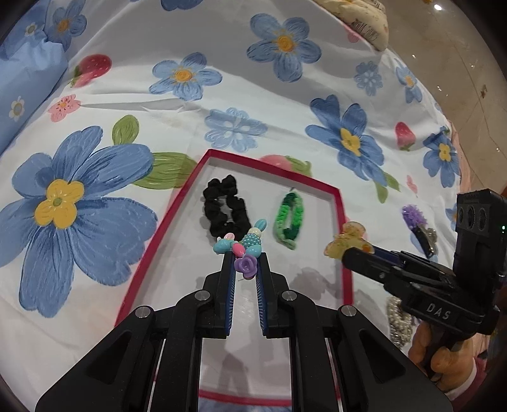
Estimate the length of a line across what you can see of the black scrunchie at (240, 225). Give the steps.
Actual size ≈ 4.9 cm
Edges: (205, 215), (244, 204)
Size in pixels = √((244 - 205)² + (215 - 204)²) = 41 px
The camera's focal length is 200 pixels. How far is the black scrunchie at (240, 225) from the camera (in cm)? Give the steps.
Distance from the camera = focal length · actual size / size in pixels = 200 · 4.9 / 41 = 23.9 cm
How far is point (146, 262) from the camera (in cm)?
16.0
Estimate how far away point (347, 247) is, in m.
0.148
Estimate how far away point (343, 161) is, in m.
0.376
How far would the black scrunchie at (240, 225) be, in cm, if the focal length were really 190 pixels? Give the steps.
Distance from the camera = focal length · actual size / size in pixels = 190 · 4.9 / 41 = 22.7 cm
